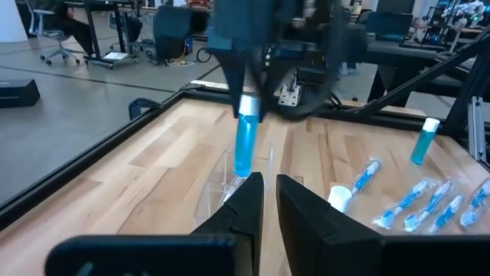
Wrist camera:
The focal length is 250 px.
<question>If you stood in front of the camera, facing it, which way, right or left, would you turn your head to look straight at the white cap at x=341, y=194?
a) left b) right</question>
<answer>a)</answer>
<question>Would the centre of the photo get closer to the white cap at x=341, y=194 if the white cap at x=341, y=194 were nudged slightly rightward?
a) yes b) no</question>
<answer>b)</answer>
